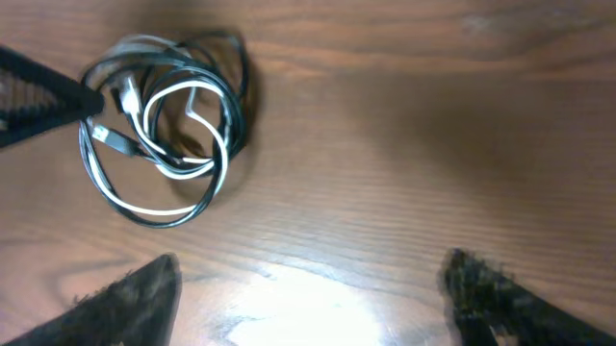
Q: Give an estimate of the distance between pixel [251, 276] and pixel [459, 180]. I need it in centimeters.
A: 18.1 cm
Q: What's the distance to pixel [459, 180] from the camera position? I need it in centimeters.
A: 23.0 cm
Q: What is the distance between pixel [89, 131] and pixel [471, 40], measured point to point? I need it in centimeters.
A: 29.8 cm
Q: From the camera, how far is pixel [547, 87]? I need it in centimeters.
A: 22.3 cm
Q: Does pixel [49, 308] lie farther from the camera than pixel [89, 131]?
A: yes
